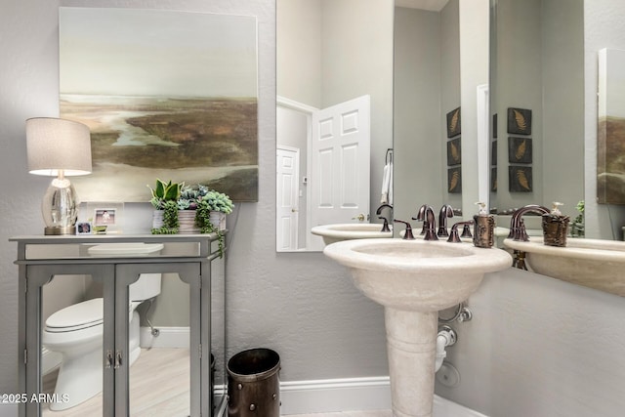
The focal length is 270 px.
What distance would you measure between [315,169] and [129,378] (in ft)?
3.94

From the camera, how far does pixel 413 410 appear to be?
1009 millimetres

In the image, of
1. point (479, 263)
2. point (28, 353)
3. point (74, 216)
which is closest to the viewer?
point (479, 263)

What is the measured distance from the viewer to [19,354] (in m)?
1.03

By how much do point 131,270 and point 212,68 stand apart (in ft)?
3.41

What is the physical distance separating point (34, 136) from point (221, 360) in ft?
4.36

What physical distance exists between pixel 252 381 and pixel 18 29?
206 cm

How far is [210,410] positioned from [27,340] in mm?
756

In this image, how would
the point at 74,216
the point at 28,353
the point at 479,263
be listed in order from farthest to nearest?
the point at 74,216 > the point at 28,353 > the point at 479,263

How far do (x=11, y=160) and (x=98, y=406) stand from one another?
4.07 feet

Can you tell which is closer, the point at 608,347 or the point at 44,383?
the point at 608,347

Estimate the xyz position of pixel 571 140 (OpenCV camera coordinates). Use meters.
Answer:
(0.83, -0.22, 0.86)

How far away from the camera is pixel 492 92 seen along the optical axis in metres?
1.19

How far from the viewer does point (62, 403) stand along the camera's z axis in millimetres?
1029

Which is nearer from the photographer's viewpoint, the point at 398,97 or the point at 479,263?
the point at 479,263

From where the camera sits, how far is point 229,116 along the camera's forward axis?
1401mm

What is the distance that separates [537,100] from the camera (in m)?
0.98

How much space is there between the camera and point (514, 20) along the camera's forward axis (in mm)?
1102

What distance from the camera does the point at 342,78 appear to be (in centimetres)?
143

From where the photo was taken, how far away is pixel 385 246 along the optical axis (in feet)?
3.87

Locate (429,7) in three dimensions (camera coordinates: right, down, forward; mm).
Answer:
(588, -1013, 1354)

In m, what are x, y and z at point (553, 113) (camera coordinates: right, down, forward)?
(0.82, -0.32, 0.92)

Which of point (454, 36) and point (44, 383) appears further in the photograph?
point (454, 36)
